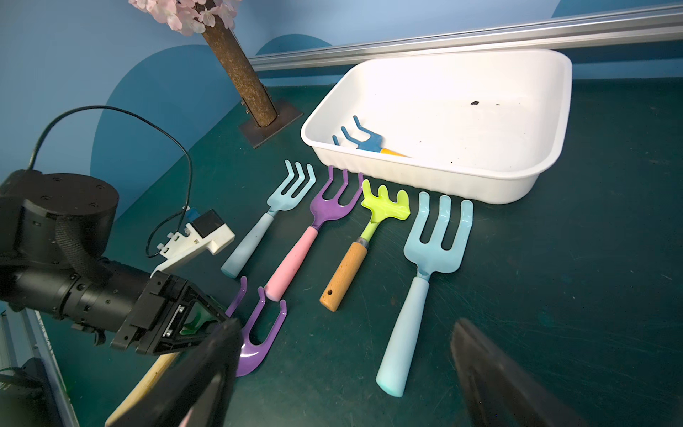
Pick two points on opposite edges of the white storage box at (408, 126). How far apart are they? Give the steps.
True size: about 36.0 cm
Endpoints: (302, 126), (566, 126)
Apparent size = 566 - 302 = 264 px
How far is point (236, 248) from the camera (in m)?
0.409
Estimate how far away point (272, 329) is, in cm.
30.1
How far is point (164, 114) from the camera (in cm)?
62.5
